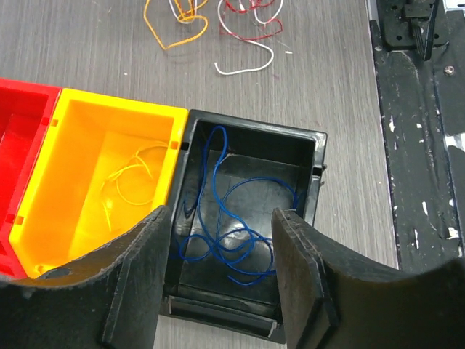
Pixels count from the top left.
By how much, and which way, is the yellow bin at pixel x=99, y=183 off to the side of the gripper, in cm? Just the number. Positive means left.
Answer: 14.0
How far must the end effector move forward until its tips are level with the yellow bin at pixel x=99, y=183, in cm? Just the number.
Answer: 13.2
